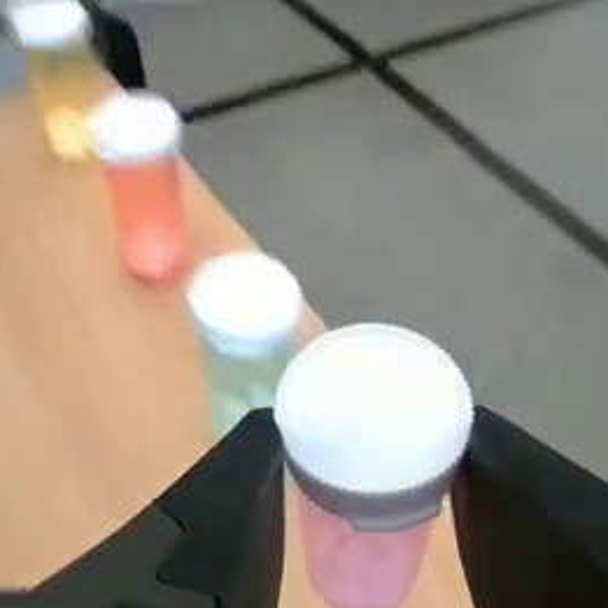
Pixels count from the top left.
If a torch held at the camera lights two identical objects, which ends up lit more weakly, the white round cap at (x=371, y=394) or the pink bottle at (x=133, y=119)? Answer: The pink bottle.
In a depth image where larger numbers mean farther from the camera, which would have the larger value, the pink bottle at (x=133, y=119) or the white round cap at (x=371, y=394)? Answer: The pink bottle.
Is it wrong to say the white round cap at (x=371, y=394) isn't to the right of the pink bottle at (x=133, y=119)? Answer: Yes.
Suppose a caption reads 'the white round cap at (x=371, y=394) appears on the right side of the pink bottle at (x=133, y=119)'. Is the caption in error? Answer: No.
